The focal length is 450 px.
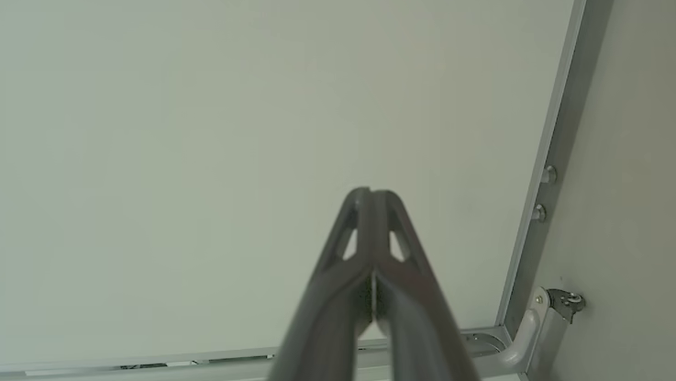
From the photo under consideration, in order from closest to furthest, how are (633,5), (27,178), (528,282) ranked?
(633,5), (27,178), (528,282)

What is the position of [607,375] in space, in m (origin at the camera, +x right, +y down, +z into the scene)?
(0.452, 0.311, 0.747)

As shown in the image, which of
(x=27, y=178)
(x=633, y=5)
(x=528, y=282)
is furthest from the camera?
(x=528, y=282)

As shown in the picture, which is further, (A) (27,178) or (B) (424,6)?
(A) (27,178)

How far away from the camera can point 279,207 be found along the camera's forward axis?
0.80 metres

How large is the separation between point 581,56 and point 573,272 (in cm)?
39.4

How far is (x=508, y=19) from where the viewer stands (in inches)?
25.63

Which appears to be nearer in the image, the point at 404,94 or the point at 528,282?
the point at 404,94

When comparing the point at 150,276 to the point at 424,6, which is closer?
the point at 424,6

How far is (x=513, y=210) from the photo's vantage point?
2.779ft

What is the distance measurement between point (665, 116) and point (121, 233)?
2.846 ft

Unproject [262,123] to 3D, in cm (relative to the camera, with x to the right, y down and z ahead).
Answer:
(-11.9, -10.7, 71.8)

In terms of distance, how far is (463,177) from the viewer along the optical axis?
2.627 ft

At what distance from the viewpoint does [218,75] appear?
0.67 metres

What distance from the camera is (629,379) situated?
69.3 cm

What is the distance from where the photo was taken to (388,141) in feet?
2.47

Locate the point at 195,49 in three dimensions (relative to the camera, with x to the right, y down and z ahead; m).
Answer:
(-0.204, -0.204, 0.646)

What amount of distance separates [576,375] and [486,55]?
2.033ft

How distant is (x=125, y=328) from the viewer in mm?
932

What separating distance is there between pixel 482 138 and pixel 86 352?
89.7 cm

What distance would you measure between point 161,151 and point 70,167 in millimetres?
147

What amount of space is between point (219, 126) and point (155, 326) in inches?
18.46

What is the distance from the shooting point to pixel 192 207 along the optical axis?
78.3 centimetres
